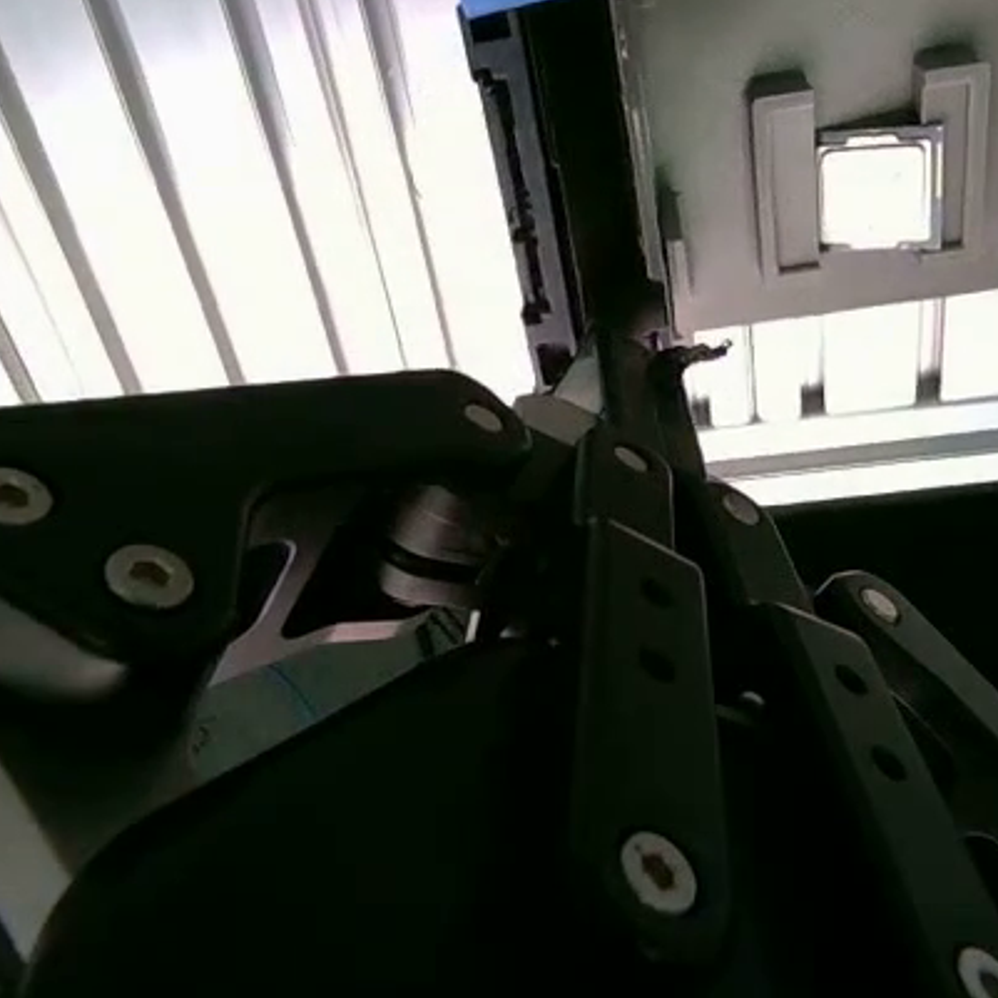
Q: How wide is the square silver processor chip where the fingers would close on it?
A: It's about 0.034 m across.
